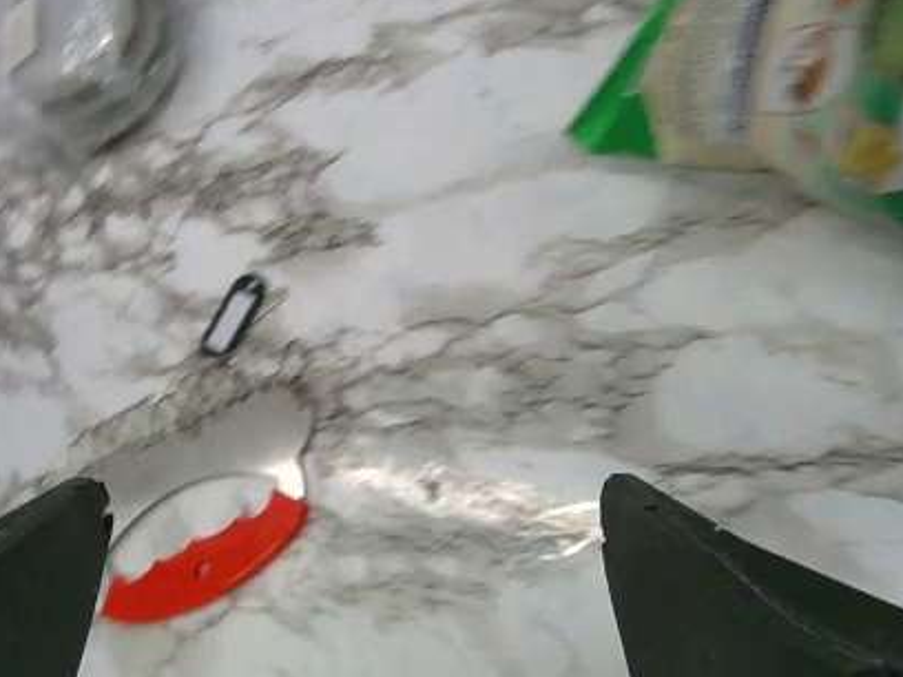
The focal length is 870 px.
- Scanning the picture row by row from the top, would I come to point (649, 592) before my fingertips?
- No.
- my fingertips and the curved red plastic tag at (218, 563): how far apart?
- The curved red plastic tag at (218, 563) is 25.1 cm away.
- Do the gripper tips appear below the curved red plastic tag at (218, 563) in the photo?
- No.
